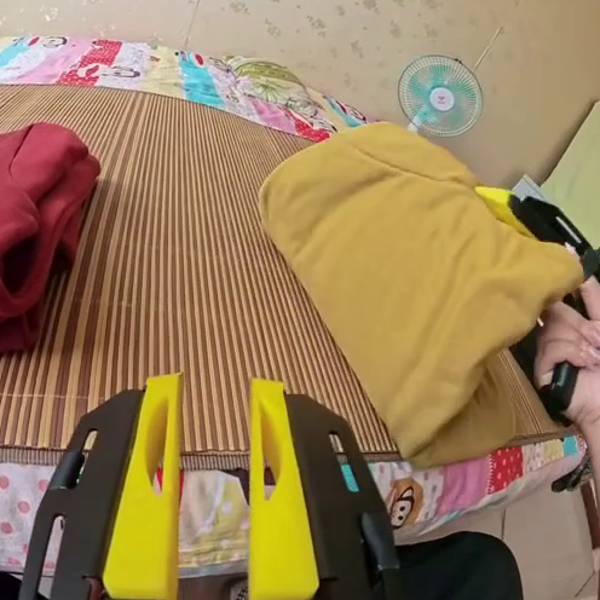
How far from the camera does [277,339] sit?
334 millimetres

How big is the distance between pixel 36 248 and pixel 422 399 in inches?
13.27

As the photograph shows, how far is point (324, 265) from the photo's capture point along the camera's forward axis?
0.374 m

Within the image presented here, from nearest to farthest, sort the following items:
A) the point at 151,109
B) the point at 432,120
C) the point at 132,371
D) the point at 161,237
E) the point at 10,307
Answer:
the point at 10,307 → the point at 132,371 → the point at 161,237 → the point at 151,109 → the point at 432,120

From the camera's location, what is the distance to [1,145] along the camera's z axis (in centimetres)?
27.6

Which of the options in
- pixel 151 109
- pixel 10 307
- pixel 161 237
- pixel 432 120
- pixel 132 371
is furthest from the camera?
pixel 432 120

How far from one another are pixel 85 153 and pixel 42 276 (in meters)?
0.191

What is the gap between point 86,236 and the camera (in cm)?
31.4

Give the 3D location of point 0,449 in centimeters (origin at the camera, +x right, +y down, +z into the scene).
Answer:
(-19.0, 8.7, 14.7)

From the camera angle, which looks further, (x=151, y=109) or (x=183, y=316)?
(x=151, y=109)

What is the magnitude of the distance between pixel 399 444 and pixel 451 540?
0.703 feet

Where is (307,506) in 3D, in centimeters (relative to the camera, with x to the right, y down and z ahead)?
(0.4, 4.7, 7.1)

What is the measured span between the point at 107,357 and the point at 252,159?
522 millimetres

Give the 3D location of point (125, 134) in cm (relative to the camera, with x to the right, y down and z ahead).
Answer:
(-27.5, -29.9, 51.4)

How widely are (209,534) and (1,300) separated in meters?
0.211

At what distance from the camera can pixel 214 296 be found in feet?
1.101

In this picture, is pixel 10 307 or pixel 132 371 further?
pixel 132 371

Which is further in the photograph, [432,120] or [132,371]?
[432,120]

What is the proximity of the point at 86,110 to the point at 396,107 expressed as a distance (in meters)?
1.530

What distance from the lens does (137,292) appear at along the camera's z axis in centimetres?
29.4

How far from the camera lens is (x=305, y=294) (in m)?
0.413

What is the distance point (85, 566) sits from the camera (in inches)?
1.71

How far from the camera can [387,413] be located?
0.317 m
